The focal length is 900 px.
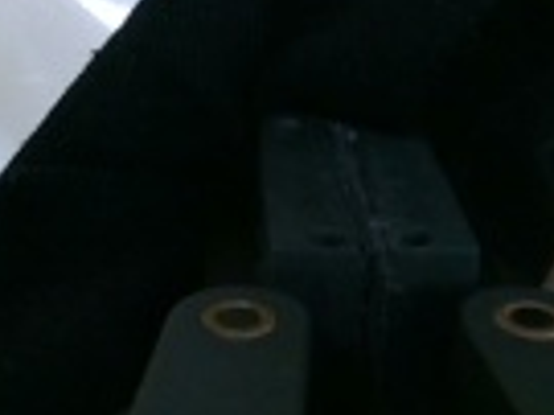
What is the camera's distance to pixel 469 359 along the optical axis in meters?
0.07

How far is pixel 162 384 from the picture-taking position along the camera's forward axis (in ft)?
0.21

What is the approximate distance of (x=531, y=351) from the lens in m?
0.07

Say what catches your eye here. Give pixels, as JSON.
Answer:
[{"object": "black cloth", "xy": [342, 2]}]

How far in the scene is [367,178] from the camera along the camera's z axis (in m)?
0.09

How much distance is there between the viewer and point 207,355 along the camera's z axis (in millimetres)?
68

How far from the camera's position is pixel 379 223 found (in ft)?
0.27

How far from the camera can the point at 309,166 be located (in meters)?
0.09
